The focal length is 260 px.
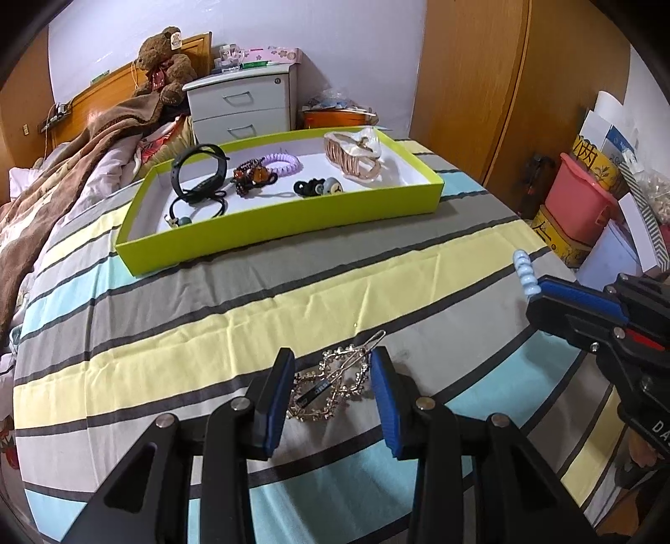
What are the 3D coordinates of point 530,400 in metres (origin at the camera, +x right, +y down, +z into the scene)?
(0.128, 0.072, 0.116)

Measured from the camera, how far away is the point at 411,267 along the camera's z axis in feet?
0.584

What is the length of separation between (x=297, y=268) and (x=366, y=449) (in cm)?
12.1

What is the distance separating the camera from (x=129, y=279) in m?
0.163

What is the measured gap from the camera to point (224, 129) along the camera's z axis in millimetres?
786

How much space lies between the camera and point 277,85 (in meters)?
0.677

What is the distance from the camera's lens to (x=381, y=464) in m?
0.102

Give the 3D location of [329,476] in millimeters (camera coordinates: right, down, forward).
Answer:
(-1, 89, 98)

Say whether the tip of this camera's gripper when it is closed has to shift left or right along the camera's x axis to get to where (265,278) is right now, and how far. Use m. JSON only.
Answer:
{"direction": "left", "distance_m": 0.044}

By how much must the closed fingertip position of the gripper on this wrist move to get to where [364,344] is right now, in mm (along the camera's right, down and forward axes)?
(19, -3, 11)

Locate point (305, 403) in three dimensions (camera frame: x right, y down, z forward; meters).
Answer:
(-0.012, 0.056, 0.116)

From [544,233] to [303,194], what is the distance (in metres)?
0.795

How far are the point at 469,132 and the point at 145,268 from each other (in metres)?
0.903

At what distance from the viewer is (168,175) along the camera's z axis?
23.8 cm

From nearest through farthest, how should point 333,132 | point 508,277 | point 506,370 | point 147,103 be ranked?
point 506,370 → point 508,277 → point 333,132 → point 147,103

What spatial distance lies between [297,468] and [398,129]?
155.0cm

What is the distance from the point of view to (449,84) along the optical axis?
66.3 centimetres

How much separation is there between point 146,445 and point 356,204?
0.188 metres

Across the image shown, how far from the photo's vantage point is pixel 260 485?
0.093 metres

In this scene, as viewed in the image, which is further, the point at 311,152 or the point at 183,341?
the point at 311,152

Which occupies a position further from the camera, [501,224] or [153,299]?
[501,224]

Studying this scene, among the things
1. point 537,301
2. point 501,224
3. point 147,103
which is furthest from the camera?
point 147,103

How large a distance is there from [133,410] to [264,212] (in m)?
0.155

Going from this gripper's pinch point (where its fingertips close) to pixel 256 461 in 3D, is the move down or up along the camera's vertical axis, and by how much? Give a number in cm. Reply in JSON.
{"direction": "down", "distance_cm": 4.9}

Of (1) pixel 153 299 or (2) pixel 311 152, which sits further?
(2) pixel 311 152

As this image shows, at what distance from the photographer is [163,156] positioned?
0.656m

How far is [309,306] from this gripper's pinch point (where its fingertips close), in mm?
37
